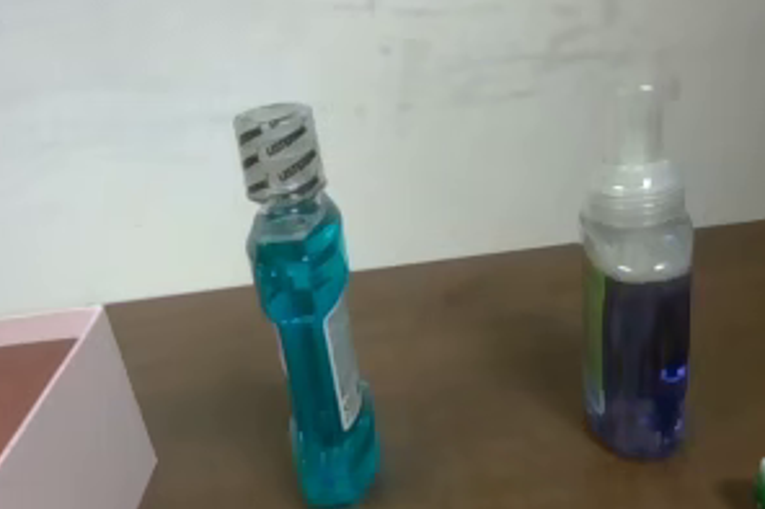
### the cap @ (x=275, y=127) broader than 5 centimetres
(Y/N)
N

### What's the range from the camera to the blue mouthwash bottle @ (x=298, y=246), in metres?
0.327

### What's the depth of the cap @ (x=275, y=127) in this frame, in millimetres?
321

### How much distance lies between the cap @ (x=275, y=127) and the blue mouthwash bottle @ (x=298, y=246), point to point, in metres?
0.046

